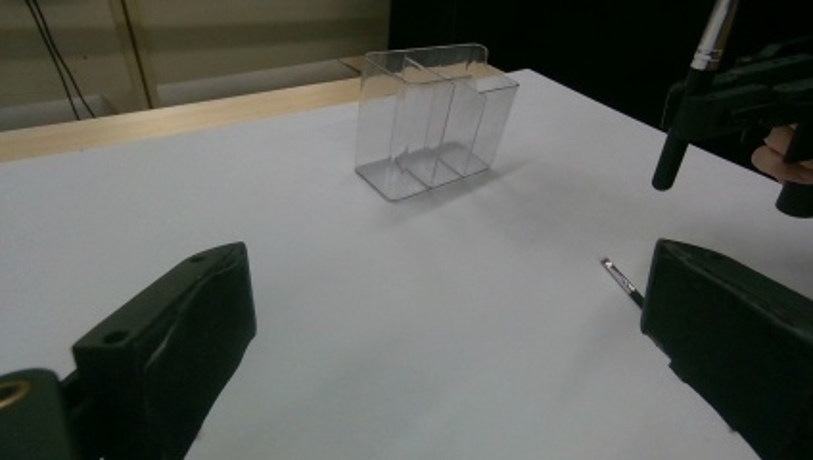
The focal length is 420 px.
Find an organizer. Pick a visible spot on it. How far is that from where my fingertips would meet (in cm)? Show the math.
Where the fingertips would meet: pixel (442, 258), depth ≈ 11.4 cm
Organizer: pixel (432, 119), depth ≈ 30.7 cm
Forward = object depth − fingertip depth = 30.7 − 11.4 = 19.3 cm
Right of the fingertips ≈ 0.9 cm
Down from the fingertips ≈ -8.9 cm
Total distance = √(forward² + right² + down²) = √(19.3² + 0.9² + (-8.9)²) = 21.3 cm
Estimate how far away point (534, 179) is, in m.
0.405
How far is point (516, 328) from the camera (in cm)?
26.1
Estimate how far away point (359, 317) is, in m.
0.248
